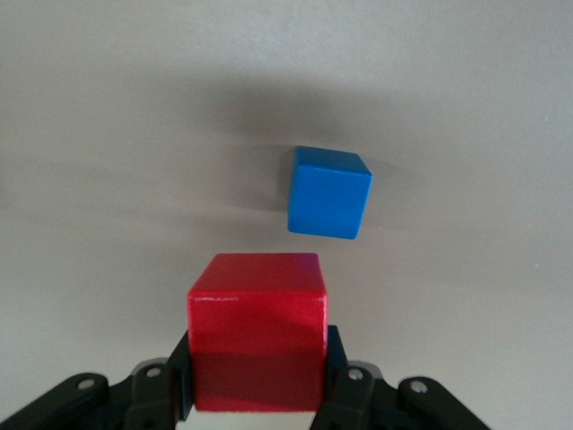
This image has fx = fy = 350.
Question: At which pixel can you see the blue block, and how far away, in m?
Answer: (328, 192), 0.23m

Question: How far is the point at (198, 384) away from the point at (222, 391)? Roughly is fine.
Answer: Somewhere around 0.01m.

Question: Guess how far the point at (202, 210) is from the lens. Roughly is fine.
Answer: The camera is 0.28m from the point at (202, 210).

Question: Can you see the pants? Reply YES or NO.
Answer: NO

